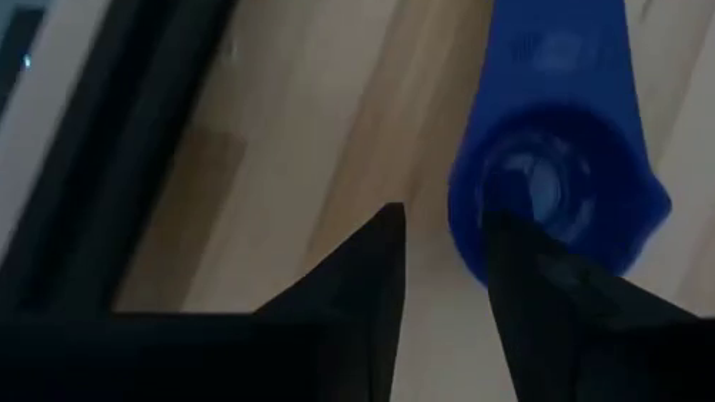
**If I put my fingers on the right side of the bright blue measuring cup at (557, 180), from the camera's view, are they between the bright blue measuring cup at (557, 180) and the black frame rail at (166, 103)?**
No

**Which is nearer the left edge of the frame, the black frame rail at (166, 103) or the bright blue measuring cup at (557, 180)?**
The black frame rail

